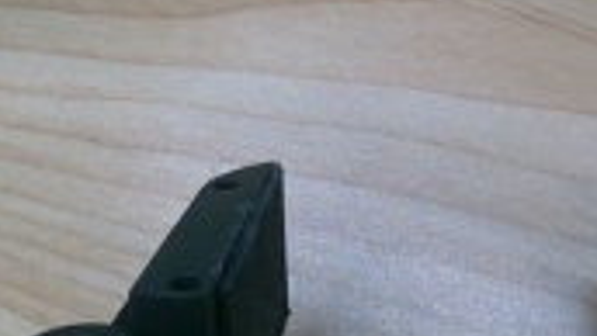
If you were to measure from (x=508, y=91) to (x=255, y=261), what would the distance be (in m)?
0.069

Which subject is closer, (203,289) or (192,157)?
(203,289)

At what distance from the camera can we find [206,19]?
0.499 feet

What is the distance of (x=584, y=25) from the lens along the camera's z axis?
0.450ft

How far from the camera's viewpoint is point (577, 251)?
0.112m

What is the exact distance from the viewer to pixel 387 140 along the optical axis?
0.130 meters

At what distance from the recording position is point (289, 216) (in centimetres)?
12.4

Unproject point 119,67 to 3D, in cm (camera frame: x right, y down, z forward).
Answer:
(-3.3, -1.9, 14.8)

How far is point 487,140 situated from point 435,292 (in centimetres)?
3.0

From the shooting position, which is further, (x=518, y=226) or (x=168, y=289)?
(x=518, y=226)

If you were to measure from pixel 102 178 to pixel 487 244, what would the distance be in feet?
0.216

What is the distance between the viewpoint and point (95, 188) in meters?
0.133

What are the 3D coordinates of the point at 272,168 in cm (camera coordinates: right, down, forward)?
(-0.3, 0.0, 9.7)

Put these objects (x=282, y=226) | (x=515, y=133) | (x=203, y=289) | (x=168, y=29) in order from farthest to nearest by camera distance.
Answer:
(x=168, y=29)
(x=515, y=133)
(x=282, y=226)
(x=203, y=289)

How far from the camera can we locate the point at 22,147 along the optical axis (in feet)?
0.460

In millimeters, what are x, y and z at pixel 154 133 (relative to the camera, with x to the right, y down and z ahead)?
(-25, -6, 138)

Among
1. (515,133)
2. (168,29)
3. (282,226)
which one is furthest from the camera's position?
(168,29)

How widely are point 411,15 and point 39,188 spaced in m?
0.074

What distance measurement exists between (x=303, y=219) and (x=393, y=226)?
1.5cm

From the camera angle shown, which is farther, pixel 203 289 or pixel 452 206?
pixel 452 206

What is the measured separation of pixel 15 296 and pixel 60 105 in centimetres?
3.8

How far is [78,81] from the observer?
0.147m

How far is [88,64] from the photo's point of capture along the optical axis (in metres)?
0.149
